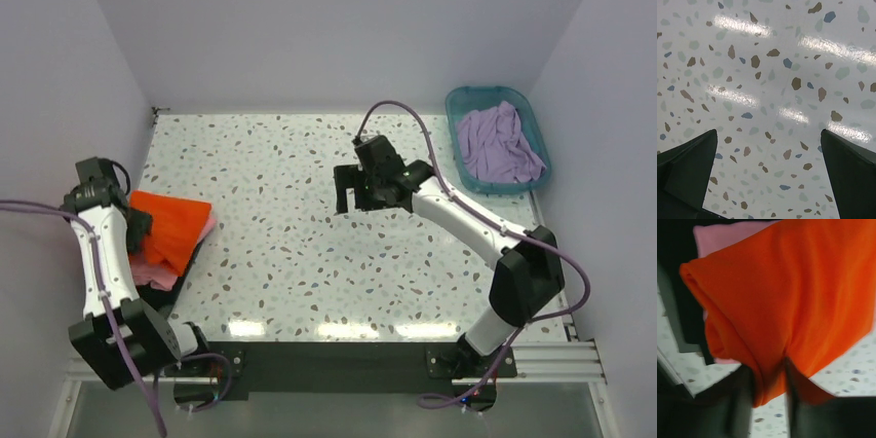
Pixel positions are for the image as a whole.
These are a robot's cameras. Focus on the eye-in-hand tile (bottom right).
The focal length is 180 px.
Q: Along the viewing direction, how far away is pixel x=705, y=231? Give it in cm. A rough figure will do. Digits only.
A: 20
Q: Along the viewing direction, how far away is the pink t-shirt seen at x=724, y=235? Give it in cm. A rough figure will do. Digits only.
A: 20
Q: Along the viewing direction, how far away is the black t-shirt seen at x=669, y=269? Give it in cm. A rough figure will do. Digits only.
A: 24
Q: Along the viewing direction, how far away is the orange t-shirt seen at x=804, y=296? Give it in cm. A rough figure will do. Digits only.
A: 16
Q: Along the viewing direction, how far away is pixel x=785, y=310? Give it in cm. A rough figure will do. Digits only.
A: 15
